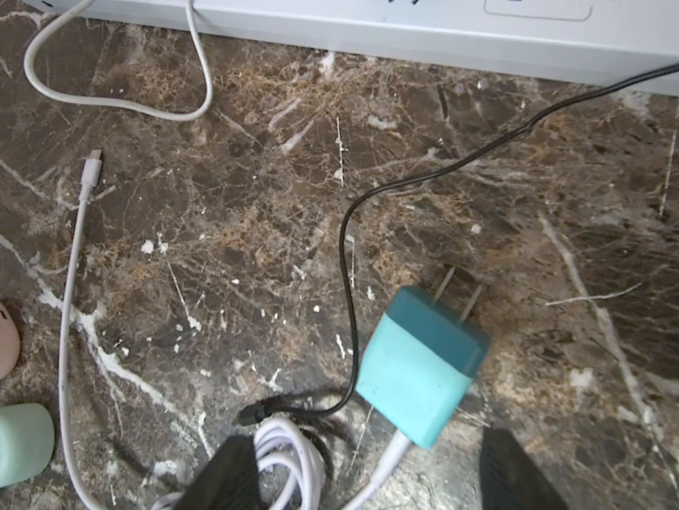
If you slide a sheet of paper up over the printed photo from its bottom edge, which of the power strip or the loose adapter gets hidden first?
The loose adapter.
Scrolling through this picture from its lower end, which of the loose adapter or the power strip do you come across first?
The loose adapter.
